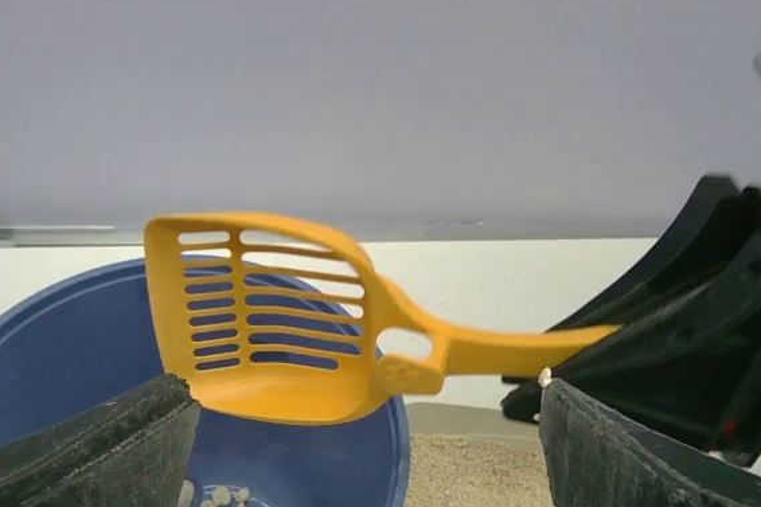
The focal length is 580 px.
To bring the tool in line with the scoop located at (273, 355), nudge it left.
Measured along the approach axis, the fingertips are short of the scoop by 3.5 inches.
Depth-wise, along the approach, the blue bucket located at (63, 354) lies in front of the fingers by 5.0 inches.
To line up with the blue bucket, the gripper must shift left.
